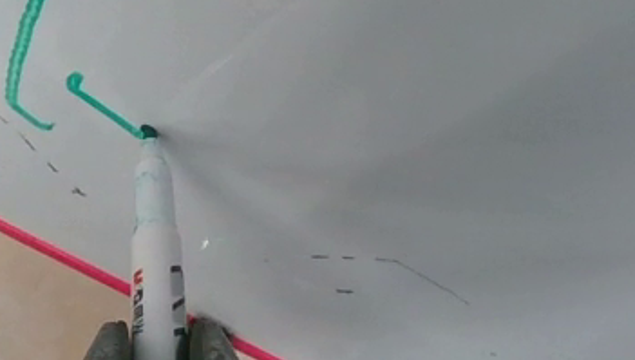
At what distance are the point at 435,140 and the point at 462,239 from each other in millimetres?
30

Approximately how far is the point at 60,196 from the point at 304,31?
0.325 ft

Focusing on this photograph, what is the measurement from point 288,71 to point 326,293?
7.3cm

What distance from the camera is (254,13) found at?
0.482 feet

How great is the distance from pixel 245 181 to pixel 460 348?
7.3 cm

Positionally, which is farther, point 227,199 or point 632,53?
point 227,199

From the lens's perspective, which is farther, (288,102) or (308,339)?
(308,339)

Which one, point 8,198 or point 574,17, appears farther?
point 8,198

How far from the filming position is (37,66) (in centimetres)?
17.4

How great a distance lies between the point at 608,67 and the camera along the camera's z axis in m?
0.137

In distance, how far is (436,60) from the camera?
14.4cm

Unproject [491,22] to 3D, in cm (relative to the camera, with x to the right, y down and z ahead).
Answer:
(2.8, -2.6, 13.6)

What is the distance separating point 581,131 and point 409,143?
3.1cm

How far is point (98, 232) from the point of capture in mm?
219

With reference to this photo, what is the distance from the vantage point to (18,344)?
27.4 cm

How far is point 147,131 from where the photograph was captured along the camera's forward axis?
17.9 cm

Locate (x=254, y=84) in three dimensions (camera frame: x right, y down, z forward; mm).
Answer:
(-13, -19, 160)

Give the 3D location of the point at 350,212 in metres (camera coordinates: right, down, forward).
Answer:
(0.007, 0.008, 0.180)

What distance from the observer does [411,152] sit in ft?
0.531

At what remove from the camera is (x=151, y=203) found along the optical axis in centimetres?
15.6

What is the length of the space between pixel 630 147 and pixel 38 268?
20.1cm

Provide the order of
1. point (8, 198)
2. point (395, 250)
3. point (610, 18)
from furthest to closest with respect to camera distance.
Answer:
point (8, 198) > point (395, 250) > point (610, 18)

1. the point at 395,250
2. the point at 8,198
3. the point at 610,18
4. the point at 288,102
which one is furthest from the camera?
the point at 8,198
